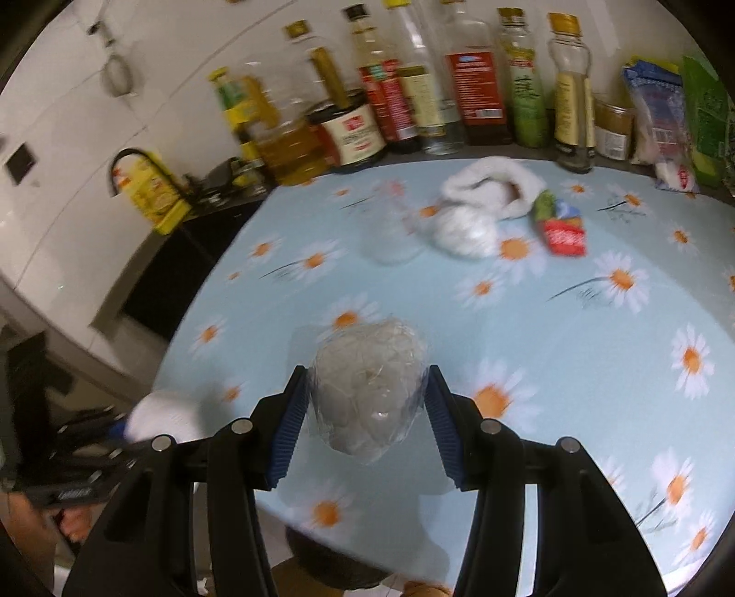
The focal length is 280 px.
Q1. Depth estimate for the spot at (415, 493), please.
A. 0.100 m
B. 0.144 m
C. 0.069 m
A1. B

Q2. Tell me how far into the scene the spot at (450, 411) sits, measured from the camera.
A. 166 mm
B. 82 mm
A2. B

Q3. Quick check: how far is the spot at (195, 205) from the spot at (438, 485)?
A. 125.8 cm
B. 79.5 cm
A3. B

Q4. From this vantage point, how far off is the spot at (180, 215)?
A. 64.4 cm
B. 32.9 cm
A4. A

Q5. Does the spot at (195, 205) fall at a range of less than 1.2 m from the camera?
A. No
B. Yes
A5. B

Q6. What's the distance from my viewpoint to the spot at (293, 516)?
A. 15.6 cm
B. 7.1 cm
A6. A

